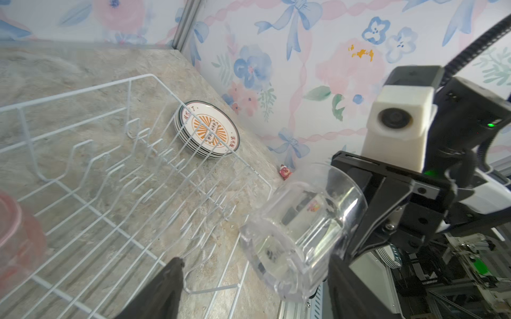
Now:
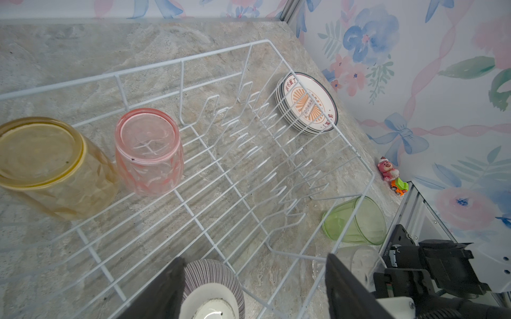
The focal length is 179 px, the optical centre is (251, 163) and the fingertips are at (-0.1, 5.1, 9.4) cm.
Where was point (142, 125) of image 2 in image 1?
out of view
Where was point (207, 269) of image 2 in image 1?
out of view
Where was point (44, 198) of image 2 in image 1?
out of view
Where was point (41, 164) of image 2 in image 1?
out of view
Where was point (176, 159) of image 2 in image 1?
[19, 242]
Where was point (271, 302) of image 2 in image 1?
out of view
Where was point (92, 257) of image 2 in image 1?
out of view
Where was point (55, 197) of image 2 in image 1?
out of view
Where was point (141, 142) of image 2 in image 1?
out of view
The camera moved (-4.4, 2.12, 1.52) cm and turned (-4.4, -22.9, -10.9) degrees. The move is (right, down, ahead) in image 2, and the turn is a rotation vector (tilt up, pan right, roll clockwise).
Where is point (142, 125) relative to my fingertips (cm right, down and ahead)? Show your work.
In image 1: out of view, so can't triangulate
Estimated depth: about 19.7 cm
Right of the camera: about -11.9 cm
Down from the camera: about -3.9 cm
Offset = (right, down, depth) - fingertips = (-11.9, -3.9, 19.7) - (-0.1, 5.1, 9.4) = (-11.8, -9.0, 10.3) cm
Between the fingers? no
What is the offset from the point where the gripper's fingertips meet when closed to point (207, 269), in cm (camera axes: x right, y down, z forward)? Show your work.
In image 1: out of view, so can't triangulate
Estimated depth: about 20.5 cm
Right of the camera: about -5.0 cm
Down from the camera: about 11.4 cm
Offset = (right, down, depth) - fingertips = (-5.0, 11.4, 20.5) - (-0.1, 5.1, 9.4) = (-4.9, 6.3, 11.1) cm
Between the fingers? no
